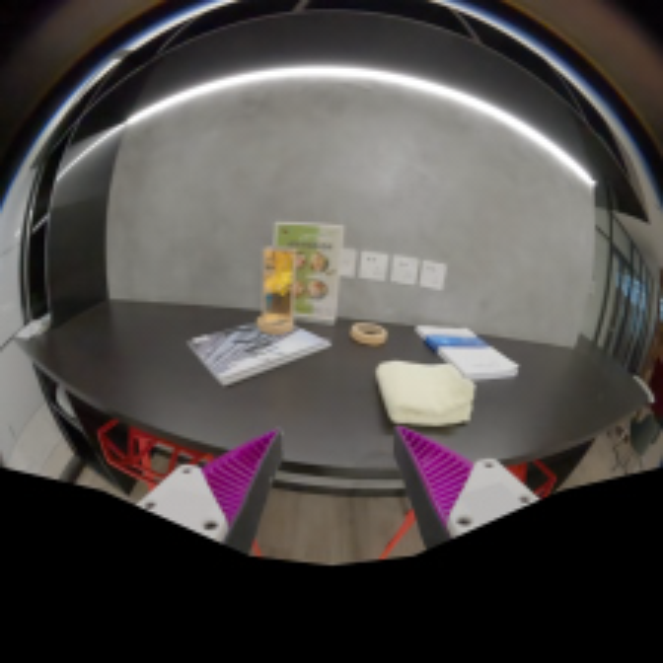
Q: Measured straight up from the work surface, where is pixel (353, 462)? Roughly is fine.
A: 0.00 meters
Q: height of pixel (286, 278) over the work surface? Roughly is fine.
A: 0.16 meters
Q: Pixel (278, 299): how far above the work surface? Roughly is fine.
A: 0.10 meters
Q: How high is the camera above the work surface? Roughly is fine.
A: 0.30 meters
